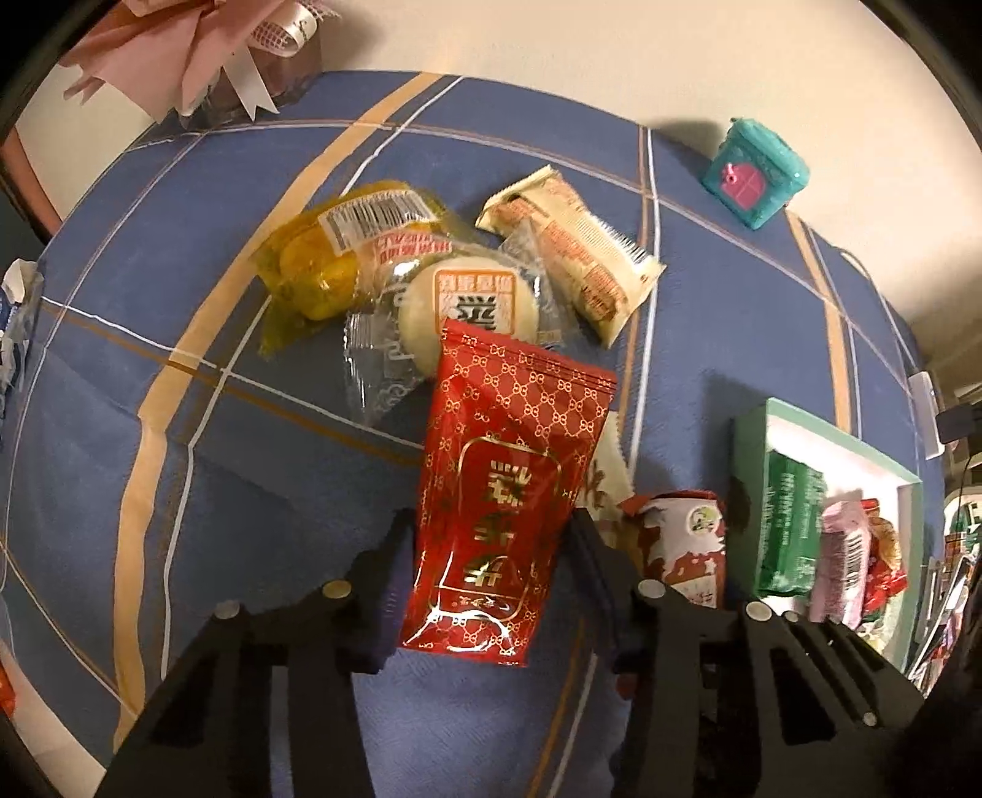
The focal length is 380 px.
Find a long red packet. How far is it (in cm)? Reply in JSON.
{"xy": [516, 414], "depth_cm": 11.2}
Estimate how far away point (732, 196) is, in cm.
24.3
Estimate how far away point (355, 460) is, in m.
0.151
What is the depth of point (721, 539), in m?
0.131
